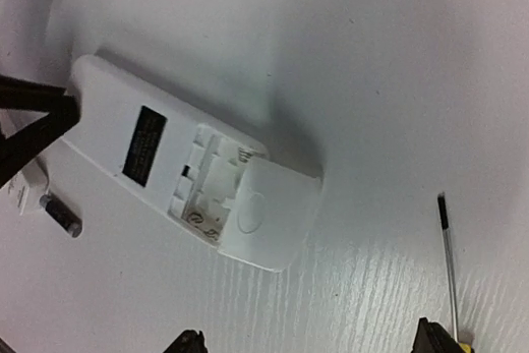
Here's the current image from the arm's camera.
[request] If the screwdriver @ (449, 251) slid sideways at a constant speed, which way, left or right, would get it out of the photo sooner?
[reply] right
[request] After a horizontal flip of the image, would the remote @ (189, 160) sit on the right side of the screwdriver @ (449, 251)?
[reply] yes
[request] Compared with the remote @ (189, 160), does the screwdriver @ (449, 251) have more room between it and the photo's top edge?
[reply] yes
